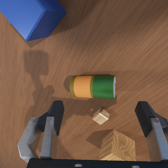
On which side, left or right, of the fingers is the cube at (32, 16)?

left

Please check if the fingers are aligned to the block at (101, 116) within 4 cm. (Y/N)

N

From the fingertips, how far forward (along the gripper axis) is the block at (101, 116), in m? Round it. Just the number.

0.03

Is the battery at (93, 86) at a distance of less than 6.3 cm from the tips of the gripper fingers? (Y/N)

Y

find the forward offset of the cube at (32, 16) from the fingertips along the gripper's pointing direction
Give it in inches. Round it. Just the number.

2

